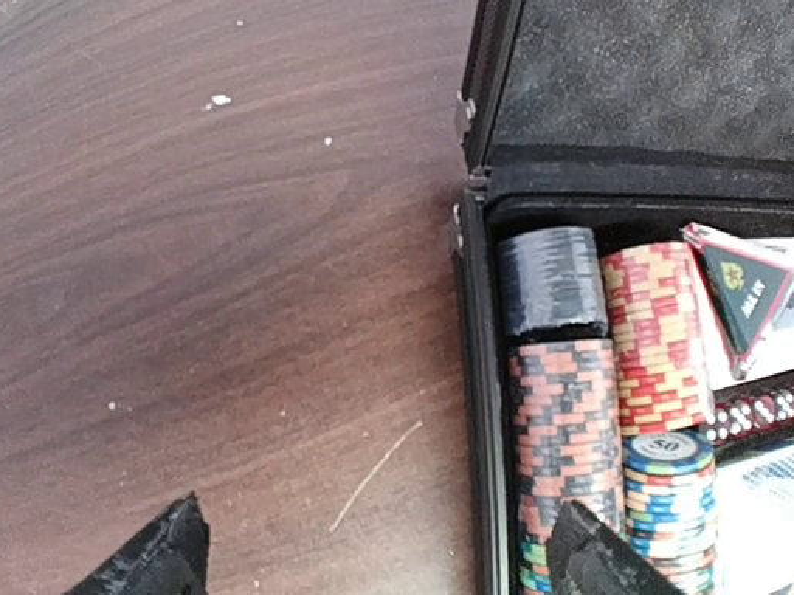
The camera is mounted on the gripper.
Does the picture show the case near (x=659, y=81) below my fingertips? No.
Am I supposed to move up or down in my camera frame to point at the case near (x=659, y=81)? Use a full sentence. From the wrist cam's viewpoint, getting the tool on the case means going up.
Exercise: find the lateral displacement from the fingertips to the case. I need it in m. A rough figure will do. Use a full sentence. The arm's lateral step to align the jaws with the case is 0.10 meters right.
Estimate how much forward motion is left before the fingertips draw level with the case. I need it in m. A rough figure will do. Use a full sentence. The fingertips would come level with the case after a forward move of 0.12 meters.
